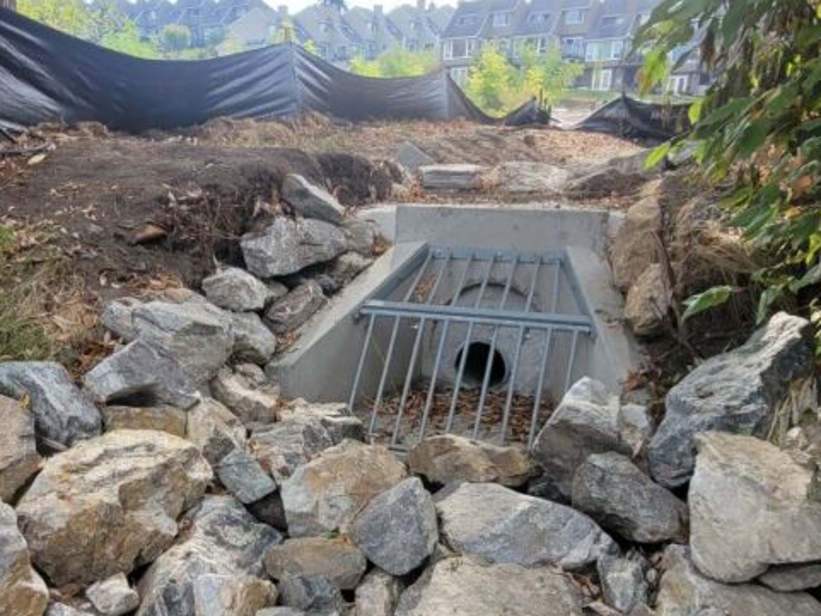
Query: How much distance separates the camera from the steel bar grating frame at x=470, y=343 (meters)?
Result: 3.86
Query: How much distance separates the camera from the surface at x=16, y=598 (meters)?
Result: 1.98
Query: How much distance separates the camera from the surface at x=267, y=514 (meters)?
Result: 2.43
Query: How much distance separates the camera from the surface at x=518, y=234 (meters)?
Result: 3.96
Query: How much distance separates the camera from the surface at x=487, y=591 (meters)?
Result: 2.10
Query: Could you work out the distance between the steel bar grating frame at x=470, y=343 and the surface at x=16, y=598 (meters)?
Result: 2.45
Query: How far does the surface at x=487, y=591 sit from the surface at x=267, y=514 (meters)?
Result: 0.69
